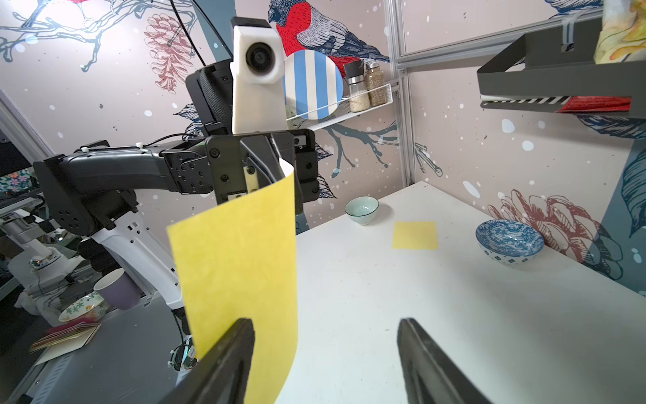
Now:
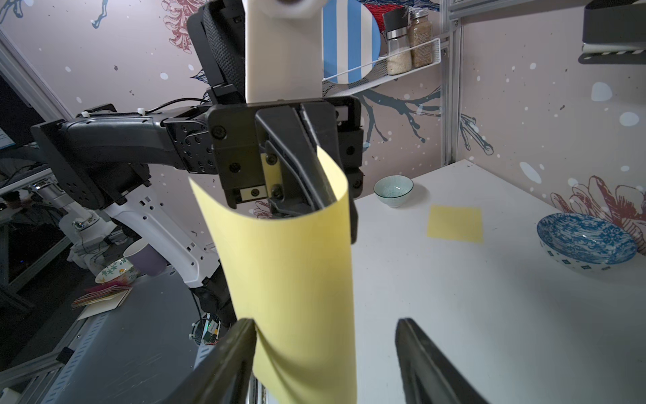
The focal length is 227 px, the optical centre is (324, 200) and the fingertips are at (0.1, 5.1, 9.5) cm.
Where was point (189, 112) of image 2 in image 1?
[182, 145]
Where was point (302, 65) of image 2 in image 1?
[270, 110]
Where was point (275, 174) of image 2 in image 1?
[253, 181]
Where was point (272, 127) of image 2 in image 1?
[251, 148]
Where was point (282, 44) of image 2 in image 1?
[257, 98]
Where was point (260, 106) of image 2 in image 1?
[243, 135]
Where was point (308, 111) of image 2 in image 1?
[275, 138]
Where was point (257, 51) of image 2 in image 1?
[241, 102]
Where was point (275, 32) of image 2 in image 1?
[252, 91]
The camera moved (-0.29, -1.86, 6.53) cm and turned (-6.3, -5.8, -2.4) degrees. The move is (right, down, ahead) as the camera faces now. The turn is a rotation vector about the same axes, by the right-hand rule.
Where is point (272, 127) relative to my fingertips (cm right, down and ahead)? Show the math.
Same point in image 1: (251, 148)
Lens distortion: small
Corrected for the turn = (251, 148) rotated by (6.3, 5.8, 2.4) degrees = (276, 120)
Disparity in y = 120 - 127 = -7 px, too small to triangulate
Depth ~ 11.9 cm
Right of the camera ~ -2.7 cm
Down from the camera ~ -3.6 cm
Offset = (right, down, depth) - fingertips = (-2.7, -3.6, 11.9) - (0.1, 5.1, 9.5) = (-2.8, -8.7, 2.4) cm
Would closing now pinch that exact spot? no
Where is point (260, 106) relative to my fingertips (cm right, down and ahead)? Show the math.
Same point in image 1: (243, 135)
Lens distortion: small, but non-square pixels can throw off triangulation
Depth ~ 13.2 cm
Right of the camera ~ -3.7 cm
Down from the camera ~ -5.1 cm
Offset = (right, down, depth) - fingertips = (-3.7, -5.1, 13.2) - (0.1, 5.1, 9.5) = (-3.8, -10.2, 3.7) cm
Would closing now pinch that exact spot? no
